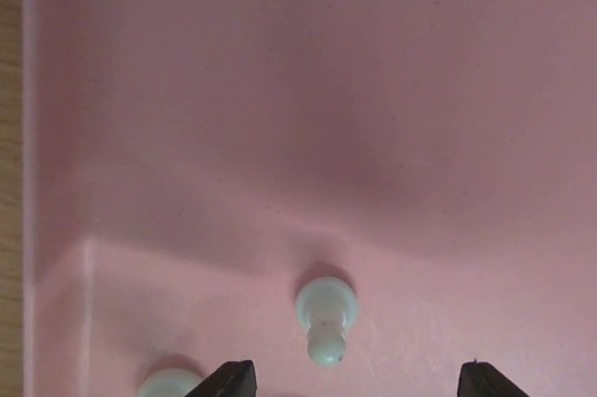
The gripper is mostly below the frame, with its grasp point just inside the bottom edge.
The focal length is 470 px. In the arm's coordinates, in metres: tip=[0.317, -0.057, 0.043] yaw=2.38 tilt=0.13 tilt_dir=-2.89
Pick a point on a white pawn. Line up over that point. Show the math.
White pawn: pixel (327, 303)
Going straight down, the gripper lands at: (352, 322)
Offset right in the image ≈ -0.007 m
Offset up in the image ≈ 0.006 m
Image right, in the arm's axes = (cos(yaw), sin(yaw)) = (cos(2.38), sin(2.38)) = (-0.724, 0.690)
Image up, in the arm's axes = (-sin(yaw), cos(yaw)) = (-0.690, -0.724)
Move = offset right × image right + offset up × image up = -0.007 × (-0.724, 0.690) + 0.006 × (-0.690, -0.724) = (0.001, -0.009) m
Goal = tip + move = (0.317, -0.057) + (0.001, -0.009) = (0.318, -0.066) m
Distance to move = √(0.001² + (-0.009)²) = 0.009 m
Lined up to begin with (within 0.02 m)? 0.009 < 0.02, so yes
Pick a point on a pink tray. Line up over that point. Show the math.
Pink tray: pixel (486, 124)
Going straight down, the gripper lands at: (352, 322)
Offset right in the image ≈ 0.032 m
Offset up in the image ≈ 0.049 m
Image right, in the arm's axes = (cos(yaw), sin(yaw)) = (cos(2.38), sin(2.38)) = (-0.724, 0.690)
Image up, in the arm's axes = (-sin(yaw), cos(yaw)) = (-0.690, -0.724)
Move = offset right × image right + offset up × image up = 0.032 × (-0.724, 0.690) + 0.049 × (-0.690, -0.724) = (-0.057, -0.013) m
Goal = tip + move = (0.317, -0.057) + (-0.057, -0.013) = (0.260, -0.070) m
Distance to move = √((-0.057)² + (-0.013)²) = 0.058 m
Lined up to begin with (within 0.02 m)? 0.058 ≥ 0.02, so no
